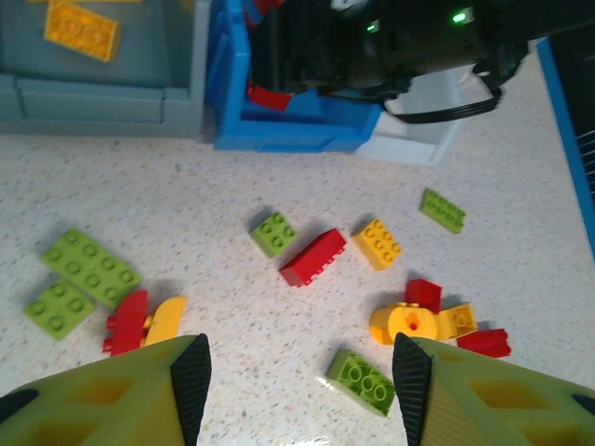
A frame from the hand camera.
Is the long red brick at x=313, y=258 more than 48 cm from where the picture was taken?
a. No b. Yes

a

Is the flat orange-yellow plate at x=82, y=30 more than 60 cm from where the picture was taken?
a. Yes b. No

b

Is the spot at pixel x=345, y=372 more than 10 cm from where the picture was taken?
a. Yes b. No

a

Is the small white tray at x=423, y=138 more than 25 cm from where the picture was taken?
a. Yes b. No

a

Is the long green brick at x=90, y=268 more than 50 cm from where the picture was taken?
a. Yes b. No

b

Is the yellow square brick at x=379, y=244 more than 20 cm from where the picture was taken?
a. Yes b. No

a

